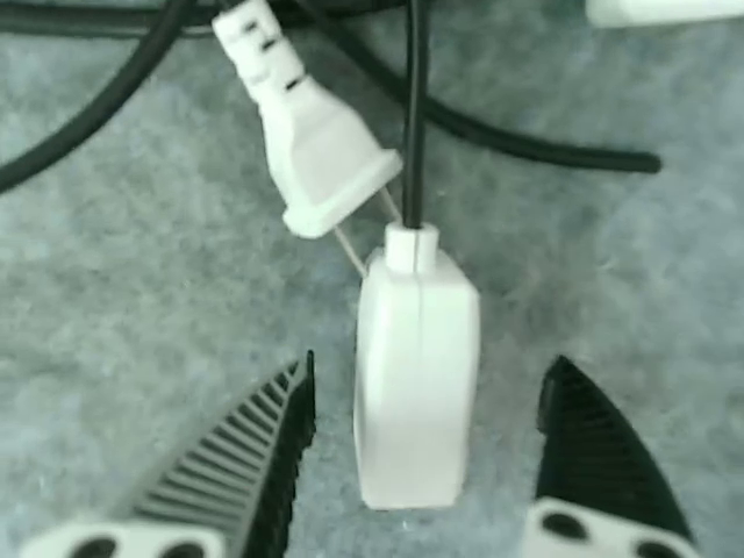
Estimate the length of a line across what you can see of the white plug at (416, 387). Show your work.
Physical size ≈ 5.7 cm
Endpoints: (412, 507), (422, 229)
Size in pixels = √((422 − 412)² + (507 − 229)²) = 278 px
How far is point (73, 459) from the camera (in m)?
0.134
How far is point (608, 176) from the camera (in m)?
0.114
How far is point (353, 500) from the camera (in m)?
0.142
